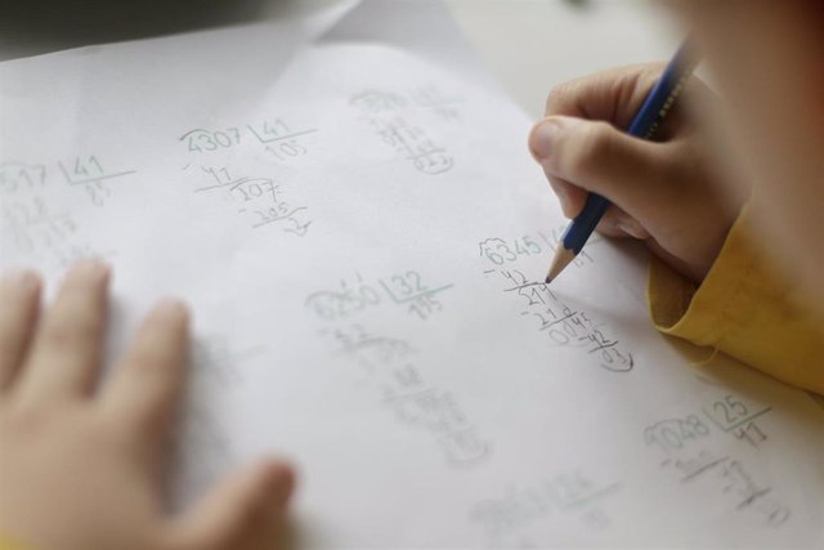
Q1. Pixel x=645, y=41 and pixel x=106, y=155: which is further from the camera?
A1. pixel x=645, y=41

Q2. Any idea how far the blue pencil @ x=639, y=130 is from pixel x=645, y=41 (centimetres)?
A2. 15cm

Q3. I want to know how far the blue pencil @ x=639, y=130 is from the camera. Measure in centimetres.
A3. 43cm

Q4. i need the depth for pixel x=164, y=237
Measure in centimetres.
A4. 40cm

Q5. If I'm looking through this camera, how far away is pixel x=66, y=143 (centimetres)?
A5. 42cm

